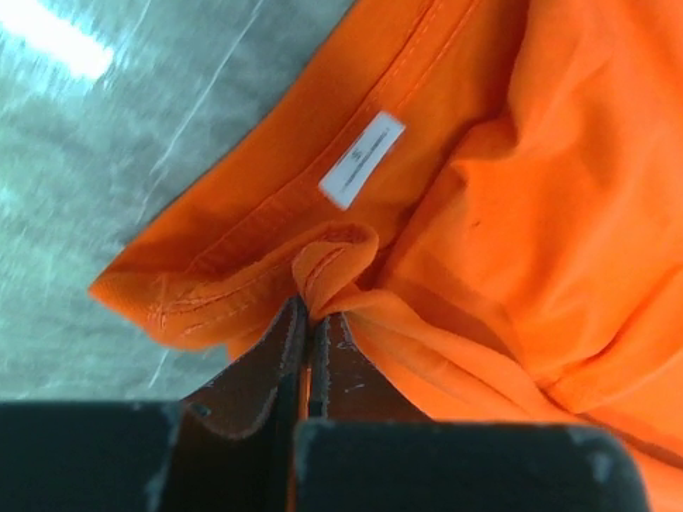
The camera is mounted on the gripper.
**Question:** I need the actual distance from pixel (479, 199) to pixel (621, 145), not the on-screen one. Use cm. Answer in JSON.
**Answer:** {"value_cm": 4.6}

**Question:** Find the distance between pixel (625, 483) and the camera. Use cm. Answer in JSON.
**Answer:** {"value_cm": 3.2}

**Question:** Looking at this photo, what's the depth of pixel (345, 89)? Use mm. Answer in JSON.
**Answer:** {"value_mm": 155}

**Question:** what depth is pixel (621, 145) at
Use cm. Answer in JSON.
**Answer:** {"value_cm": 17.0}

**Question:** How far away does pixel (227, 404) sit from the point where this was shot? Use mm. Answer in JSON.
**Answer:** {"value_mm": 79}

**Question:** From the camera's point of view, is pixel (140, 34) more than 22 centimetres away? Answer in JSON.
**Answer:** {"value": false}

